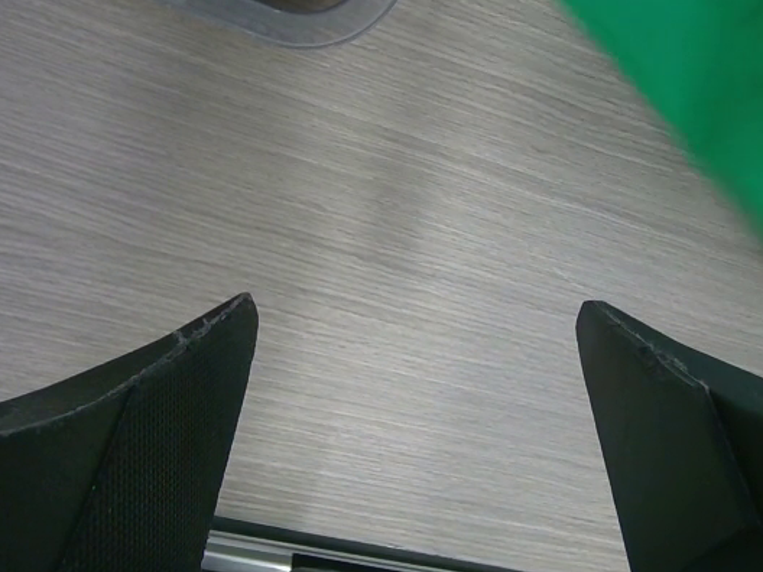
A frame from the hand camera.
how far is the green cloth seen at (743, 5) away from the gripper tips
A rough figure will do.
Answer:
267 millimetres
